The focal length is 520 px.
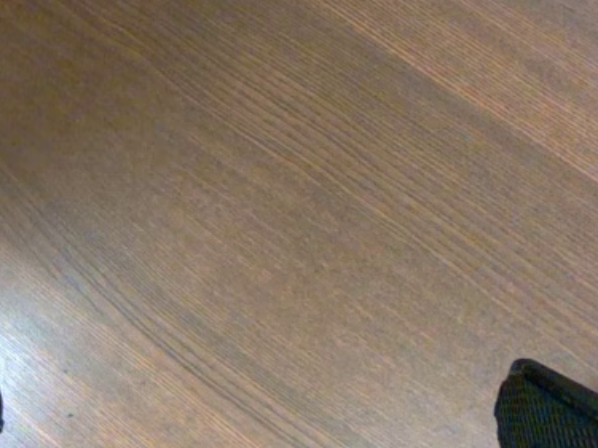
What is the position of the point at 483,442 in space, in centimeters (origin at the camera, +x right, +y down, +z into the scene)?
(12.3, 14.6, 36.0)

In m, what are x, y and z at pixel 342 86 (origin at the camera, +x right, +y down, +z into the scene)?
(0.030, -0.098, 0.371)

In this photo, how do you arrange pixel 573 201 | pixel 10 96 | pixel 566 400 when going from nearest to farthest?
pixel 566 400 → pixel 573 201 → pixel 10 96

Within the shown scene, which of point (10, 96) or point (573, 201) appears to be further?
point (10, 96)

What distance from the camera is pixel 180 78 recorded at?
1.239 feet

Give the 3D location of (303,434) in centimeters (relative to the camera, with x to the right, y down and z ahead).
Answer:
(0.3, 14.6, 36.7)

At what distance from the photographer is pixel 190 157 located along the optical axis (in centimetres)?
37.6

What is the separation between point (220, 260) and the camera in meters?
0.37

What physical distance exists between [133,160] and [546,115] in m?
0.29

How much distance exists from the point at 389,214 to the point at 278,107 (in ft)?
0.36

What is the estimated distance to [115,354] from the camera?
0.38m

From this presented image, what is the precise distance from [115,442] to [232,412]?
91 millimetres

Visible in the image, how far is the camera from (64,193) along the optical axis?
381 millimetres

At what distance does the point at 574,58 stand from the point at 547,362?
0.21 m

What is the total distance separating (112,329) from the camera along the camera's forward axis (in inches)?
14.84

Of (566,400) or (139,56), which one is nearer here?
(566,400)

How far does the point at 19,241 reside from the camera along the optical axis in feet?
1.25

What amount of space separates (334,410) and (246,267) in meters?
0.12

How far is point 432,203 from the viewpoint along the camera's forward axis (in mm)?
365

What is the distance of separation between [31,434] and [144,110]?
0.849ft

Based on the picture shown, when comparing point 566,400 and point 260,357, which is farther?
point 260,357

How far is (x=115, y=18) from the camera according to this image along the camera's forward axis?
381 millimetres

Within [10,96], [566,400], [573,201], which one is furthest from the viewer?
[10,96]
